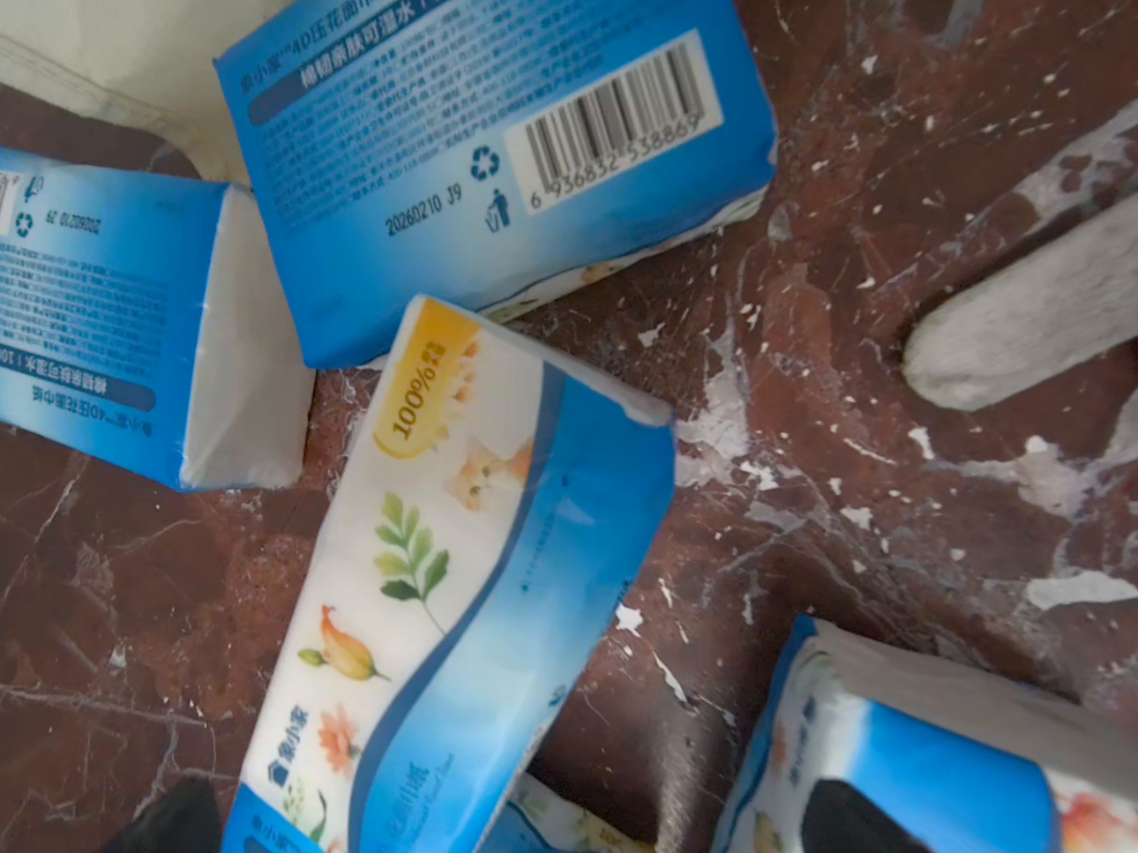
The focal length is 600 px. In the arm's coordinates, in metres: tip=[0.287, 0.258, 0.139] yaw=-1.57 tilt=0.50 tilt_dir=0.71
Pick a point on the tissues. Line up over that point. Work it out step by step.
Tissues: pixel (457, 595)
Where the gripper would land: (579, 675)
Gap right in the image ~ -0.027 m
Gap up in the image ~ 0.019 m
Image right, in the arm's axes = (cos(yaw), sin(yaw)) = (cos(-1.57), sin(-1.57)) = (0.001, -1.000)
Image up, in the arm's axes = (-sin(yaw), cos(yaw)) = (1.000, 0.001)
Move = gap right * image right + gap up * image up = -0.027 * (0.001, -1.000) + 0.019 * (1.000, 0.001) = (0.019, 0.027) m
Target = tip + move = (0.287, 0.258) + (0.019, 0.027) = (0.306, 0.285) m
Distance to move = sqrt(0.019**2 + 0.027**2) = 0.033 m
Lined up before the move (within 0.02 m)? 0.033 >= 0.02, so no
